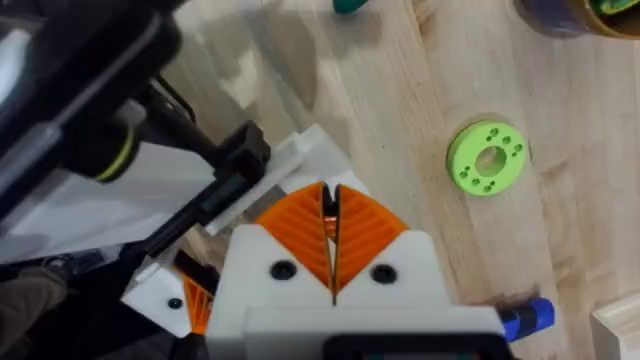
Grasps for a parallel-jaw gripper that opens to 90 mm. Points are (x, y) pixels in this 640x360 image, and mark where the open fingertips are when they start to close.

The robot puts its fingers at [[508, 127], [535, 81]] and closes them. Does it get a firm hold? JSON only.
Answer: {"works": false, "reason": "finger_hits_object"}

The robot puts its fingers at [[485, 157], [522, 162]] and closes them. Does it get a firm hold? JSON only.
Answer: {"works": true}

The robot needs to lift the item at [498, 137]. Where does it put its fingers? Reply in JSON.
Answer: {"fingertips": [[441, 193], [490, 153]]}

